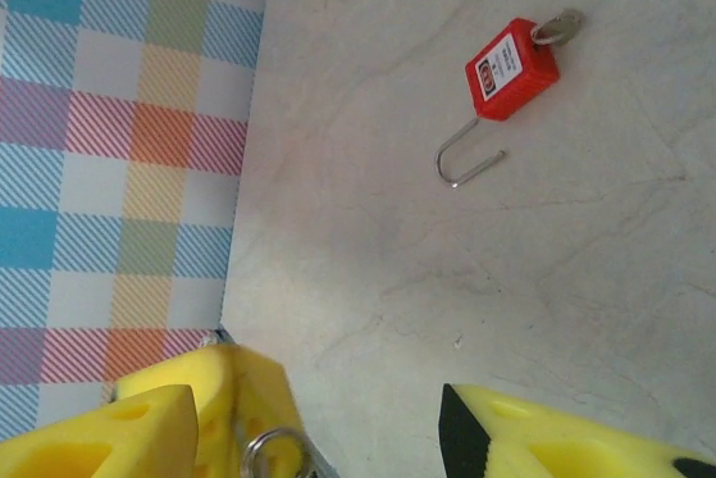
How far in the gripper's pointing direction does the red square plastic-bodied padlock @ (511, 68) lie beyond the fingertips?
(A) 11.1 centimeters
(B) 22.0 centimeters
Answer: B
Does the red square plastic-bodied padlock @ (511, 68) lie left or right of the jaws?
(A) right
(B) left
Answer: A
